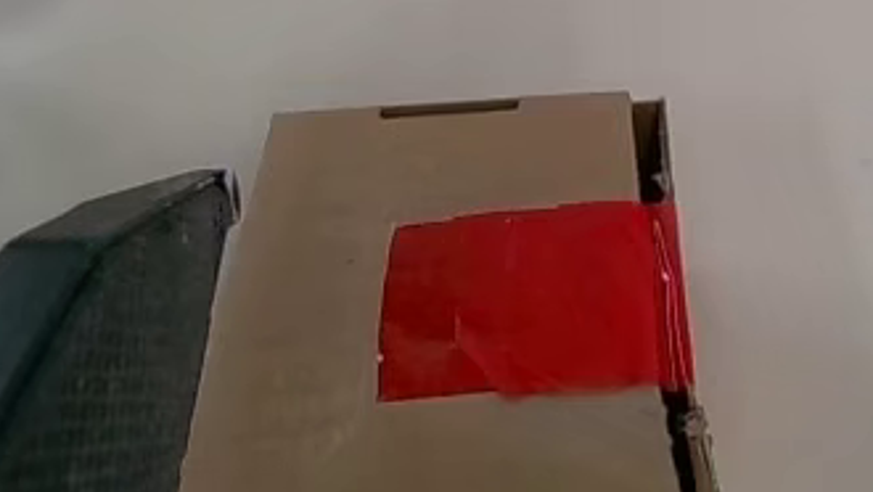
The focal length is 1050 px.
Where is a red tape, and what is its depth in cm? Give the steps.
Location: (519, 302)
Opposite edges: (382, 308), (681, 292)
Span in pixels = sqrt((681 - 382)^2 + (308 - 292)^2) = 299 px
Physical span: about 5.9 cm
Distance from the camera = focal length * physical span / span in pixels = 1050 * 5.9 / 299 = 20.7 cm
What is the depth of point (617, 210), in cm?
22.1
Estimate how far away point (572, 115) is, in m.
0.249
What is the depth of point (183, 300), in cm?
8.9
